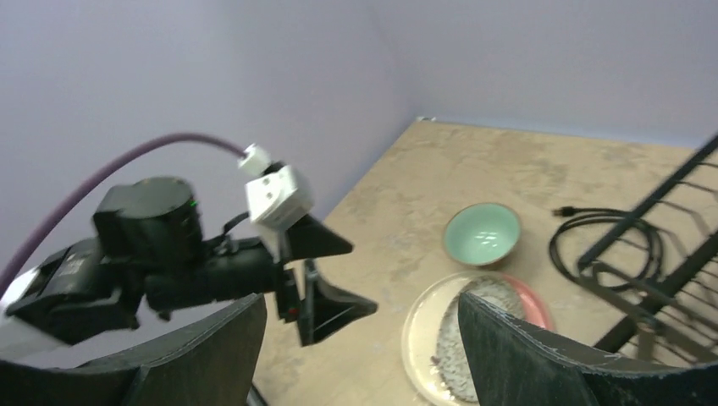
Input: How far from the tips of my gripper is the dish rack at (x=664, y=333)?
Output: 20.0 centimeters
